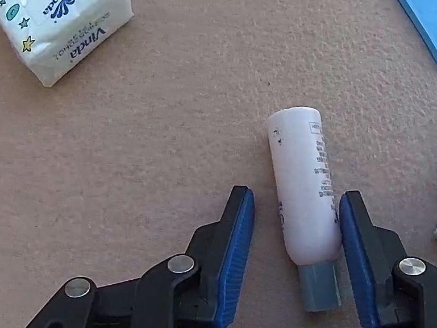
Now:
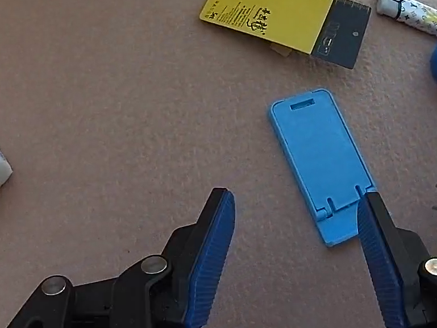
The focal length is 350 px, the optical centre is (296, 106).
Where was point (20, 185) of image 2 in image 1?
[141, 27]
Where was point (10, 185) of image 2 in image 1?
[129, 27]
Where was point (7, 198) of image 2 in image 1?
[121, 42]
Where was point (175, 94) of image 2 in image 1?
out of view
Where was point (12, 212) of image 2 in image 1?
[126, 55]
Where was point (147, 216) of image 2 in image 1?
[288, 51]
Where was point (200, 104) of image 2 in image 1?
out of view
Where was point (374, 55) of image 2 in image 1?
out of view
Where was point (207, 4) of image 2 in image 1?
out of view
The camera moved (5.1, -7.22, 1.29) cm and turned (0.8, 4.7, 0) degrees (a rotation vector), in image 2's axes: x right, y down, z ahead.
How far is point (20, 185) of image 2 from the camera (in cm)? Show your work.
In image 1: (141, 27)
Lens distortion: too large to triangulate
Depth by eye: about 12.9 cm
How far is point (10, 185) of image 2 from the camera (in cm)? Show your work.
In image 1: (129, 27)
Lens distortion: too large to triangulate
Depth by eye: about 12.7 cm
